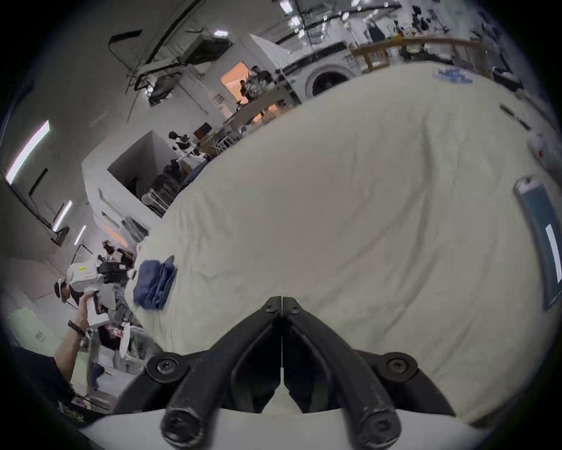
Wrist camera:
The surface at <157, 118> is more remote from the camera than the surface at <150, 253> by 116.0 inches.
Looking through the camera, the surface at <235, 309> is about 8.5 inches away.
Of the surface at <340, 103> and the surface at <361, 100>, the one nearer the lens is the surface at <361, 100>.
Along the camera's viewing axis, the surface at <396, 205> is 6.6 inches out.
The estimated depth of the surface at <347, 251> from the camera is 7.0 inches.
